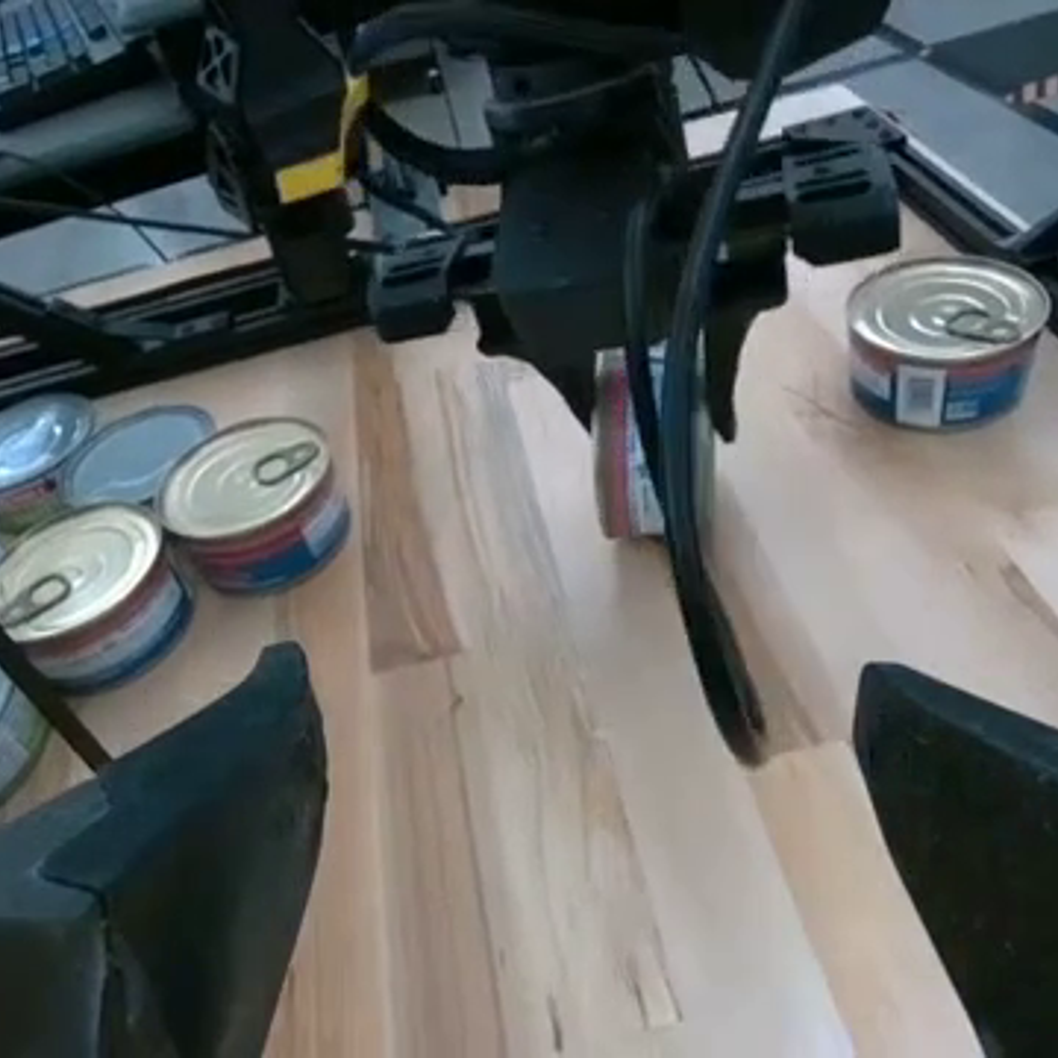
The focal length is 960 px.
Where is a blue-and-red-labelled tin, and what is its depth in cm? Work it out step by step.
Location: (254, 509)
Opposite edges: (173, 535), (334, 482)
Size in pixels = sqrt((334 - 173)^2 + (535 - 482)^2) = 169 px
True size: about 7.6 cm
Depth = focal length * true size / size in pixels = 960 * 7.6 / 169 = 43.2 cm
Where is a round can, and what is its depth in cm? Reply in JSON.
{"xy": [947, 318], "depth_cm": 42.9}
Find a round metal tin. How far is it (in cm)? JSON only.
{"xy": [142, 442], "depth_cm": 50.7}
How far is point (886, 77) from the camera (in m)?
2.778
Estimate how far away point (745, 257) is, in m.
0.313
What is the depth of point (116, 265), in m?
0.782
